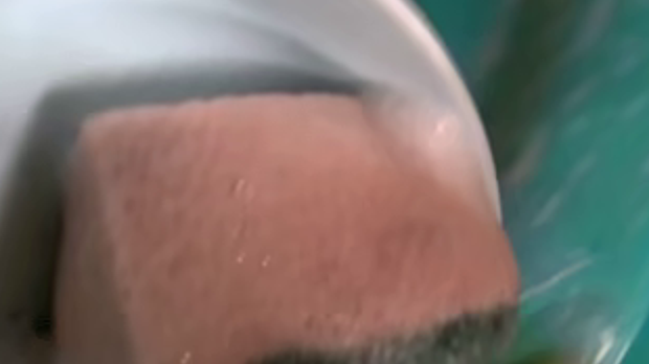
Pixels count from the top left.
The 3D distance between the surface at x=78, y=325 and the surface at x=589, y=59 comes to 108 millimeters.
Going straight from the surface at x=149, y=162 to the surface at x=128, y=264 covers 11 millimeters.
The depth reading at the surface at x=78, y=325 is 73 millimeters.
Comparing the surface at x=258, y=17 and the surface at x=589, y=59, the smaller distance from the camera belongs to the surface at x=258, y=17.
